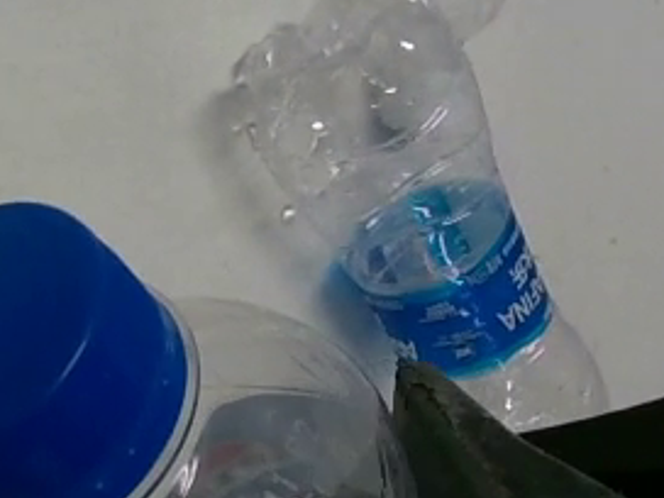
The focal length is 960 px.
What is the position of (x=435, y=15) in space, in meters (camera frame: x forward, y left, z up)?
(0.344, -0.036, 0.082)

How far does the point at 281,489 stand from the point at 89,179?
163 millimetres

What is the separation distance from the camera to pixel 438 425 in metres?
0.116

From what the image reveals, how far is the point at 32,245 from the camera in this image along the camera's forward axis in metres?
0.094

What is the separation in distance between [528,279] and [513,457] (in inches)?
8.75

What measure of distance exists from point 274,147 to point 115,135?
58mm

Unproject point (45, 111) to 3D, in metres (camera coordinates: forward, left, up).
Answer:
(0.247, 0.076, 0.036)

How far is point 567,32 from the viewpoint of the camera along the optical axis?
1.566 feet

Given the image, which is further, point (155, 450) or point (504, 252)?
point (504, 252)

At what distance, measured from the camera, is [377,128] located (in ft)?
1.034

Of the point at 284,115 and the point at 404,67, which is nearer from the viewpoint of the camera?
the point at 284,115

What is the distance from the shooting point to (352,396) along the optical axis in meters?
0.133

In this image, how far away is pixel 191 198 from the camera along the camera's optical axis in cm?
28.7

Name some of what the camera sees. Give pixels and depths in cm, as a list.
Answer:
- cap (13, 369): 8.6 cm
- blue label (435, 252): 30.5 cm

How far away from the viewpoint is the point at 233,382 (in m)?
0.116

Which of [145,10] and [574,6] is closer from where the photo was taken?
[145,10]

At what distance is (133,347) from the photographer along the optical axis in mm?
93
